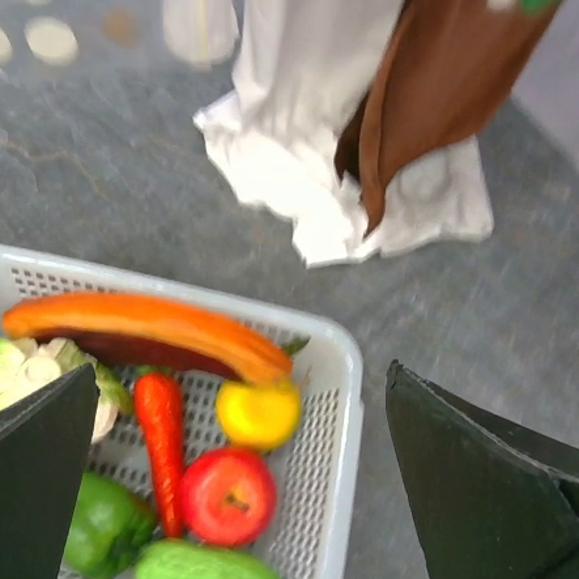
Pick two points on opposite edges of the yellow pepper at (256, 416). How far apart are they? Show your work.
Physical size ≈ 7.0 cm
Endpoints: (217, 417), (300, 415)
Size in the image = sqrt((300 - 217)^2 + (417 - 415)^2) = 83 px
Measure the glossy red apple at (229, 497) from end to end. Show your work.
Physical size ≈ 7.4 cm
Endpoints: (229, 447), (229, 546)
Size in the image = 546 - 447 = 99 px
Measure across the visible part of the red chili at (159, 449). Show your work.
Physical size ≈ 12.8 cm
Endpoints: (157, 371), (161, 524)
Size in the image = sqrt((161 - 157)^2 + (524 - 371)^2) = 153 px
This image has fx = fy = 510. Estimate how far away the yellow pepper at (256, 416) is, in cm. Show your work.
Distance from the camera = focal length * physical size / size in the image = 510 * 7.0 / 83 = 43.0 cm
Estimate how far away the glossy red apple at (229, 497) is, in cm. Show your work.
Distance from the camera = focal length * physical size / size in the image = 510 * 7.4 / 99 = 38.1 cm
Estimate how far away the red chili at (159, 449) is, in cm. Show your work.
Distance from the camera = focal length * physical size / size in the image = 510 * 12.8 / 153 = 42.7 cm
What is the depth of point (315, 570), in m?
0.36
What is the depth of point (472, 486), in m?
0.10
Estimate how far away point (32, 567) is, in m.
0.10
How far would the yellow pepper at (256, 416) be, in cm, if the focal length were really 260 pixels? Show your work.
Distance from the camera = focal length * physical size / size in the image = 260 * 7.0 / 83 = 21.9 cm
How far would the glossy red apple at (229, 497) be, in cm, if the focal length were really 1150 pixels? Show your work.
Distance from the camera = focal length * physical size / size in the image = 1150 * 7.4 / 99 = 86.0 cm
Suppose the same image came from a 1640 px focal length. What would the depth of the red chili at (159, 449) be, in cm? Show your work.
Distance from the camera = focal length * physical size / size in the image = 1640 * 12.8 / 153 = 137.2 cm
